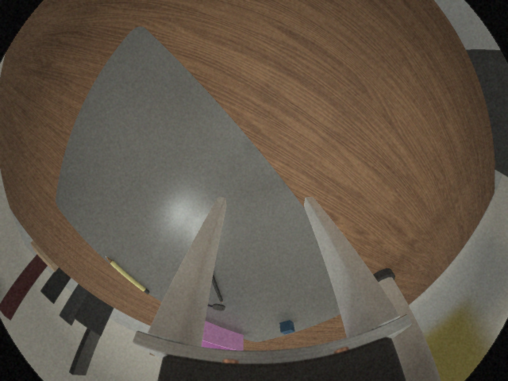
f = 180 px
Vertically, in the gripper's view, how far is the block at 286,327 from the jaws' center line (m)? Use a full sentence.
The tool-frame vertical offset from the gripper line to the block at 286,327 comes out to 0.370 m down.

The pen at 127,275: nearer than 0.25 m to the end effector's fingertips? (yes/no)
no

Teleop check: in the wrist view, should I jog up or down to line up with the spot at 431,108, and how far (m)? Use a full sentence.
In the gripper's own frame, the spot at 431,108's up/down displacement from the approach line is 0.119 m up.

